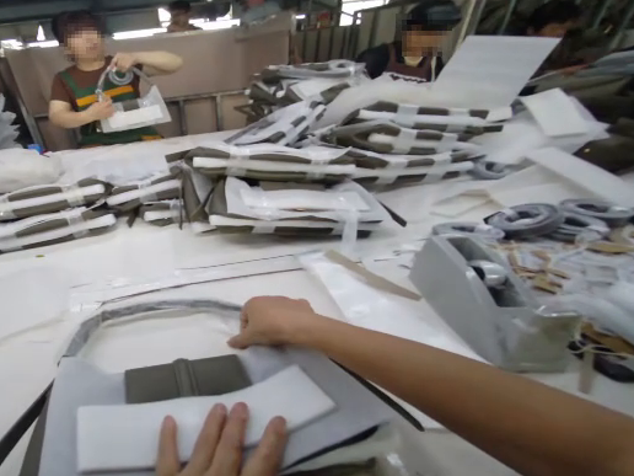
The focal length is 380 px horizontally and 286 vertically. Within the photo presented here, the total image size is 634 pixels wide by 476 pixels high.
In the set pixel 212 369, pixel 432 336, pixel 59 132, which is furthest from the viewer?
pixel 59 132

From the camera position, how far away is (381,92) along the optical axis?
125.6 centimetres

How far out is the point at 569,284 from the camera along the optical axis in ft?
2.190

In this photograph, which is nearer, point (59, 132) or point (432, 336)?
point (432, 336)

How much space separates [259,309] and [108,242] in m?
0.444

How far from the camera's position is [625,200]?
38.68 inches

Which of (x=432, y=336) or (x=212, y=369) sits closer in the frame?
(x=212, y=369)

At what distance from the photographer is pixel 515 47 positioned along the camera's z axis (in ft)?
3.774

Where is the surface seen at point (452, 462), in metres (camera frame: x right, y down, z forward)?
(0.105, 0.253, 0.396)

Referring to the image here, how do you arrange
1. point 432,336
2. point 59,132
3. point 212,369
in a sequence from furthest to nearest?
1. point 59,132
2. point 432,336
3. point 212,369

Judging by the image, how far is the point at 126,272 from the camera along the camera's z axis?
0.613 m

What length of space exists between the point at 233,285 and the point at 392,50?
1970 millimetres

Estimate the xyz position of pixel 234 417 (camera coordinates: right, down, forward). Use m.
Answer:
(-0.069, 0.210, 0.338)

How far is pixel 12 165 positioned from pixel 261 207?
81.1 centimetres

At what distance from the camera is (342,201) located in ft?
2.578

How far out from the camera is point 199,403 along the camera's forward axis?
0.345m

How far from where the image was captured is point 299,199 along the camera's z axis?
0.758m

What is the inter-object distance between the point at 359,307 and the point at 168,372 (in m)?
0.293

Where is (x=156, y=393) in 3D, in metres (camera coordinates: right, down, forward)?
(-0.152, 0.209, 0.356)

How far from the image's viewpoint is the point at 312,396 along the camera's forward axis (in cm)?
37.1

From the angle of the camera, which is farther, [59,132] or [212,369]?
[59,132]

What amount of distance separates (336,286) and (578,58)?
10.404 feet

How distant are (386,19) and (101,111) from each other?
257.6 cm
